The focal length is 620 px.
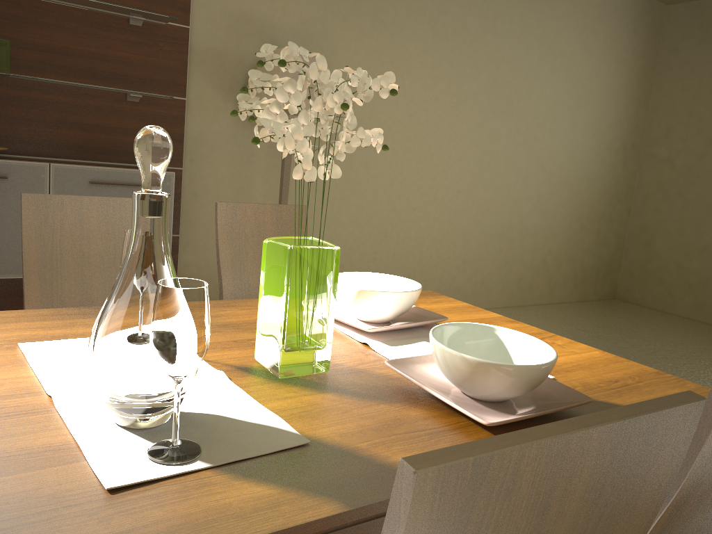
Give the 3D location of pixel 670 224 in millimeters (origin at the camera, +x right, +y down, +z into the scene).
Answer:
(3115, -423, 6105)

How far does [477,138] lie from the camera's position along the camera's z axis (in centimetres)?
503

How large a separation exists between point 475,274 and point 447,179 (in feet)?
3.02

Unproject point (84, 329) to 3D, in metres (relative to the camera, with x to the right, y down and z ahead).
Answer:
(-0.58, 0.13, 1.32)

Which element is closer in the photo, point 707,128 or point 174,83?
point 174,83

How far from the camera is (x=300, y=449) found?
88 centimetres

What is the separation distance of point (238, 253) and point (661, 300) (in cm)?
538

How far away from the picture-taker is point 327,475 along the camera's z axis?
81 cm

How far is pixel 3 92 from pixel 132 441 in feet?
9.61

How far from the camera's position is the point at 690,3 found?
592 centimetres

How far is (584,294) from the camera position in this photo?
20.6 feet

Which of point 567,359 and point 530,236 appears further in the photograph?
point 530,236

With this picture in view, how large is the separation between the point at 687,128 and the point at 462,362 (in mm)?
5958

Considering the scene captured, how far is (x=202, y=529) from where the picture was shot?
675 mm

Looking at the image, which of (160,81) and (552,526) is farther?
(160,81)

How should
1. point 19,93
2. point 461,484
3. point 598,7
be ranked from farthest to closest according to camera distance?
point 598,7
point 19,93
point 461,484

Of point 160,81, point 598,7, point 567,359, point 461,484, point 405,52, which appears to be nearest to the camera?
point 461,484

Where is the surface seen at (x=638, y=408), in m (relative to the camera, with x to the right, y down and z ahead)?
(0.25, 0.12, 0.53)

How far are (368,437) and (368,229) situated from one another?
12.2 ft

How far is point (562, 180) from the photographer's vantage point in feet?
18.8

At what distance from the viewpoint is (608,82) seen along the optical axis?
19.1ft

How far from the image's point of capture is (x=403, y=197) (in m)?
4.73

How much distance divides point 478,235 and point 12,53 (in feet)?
11.8
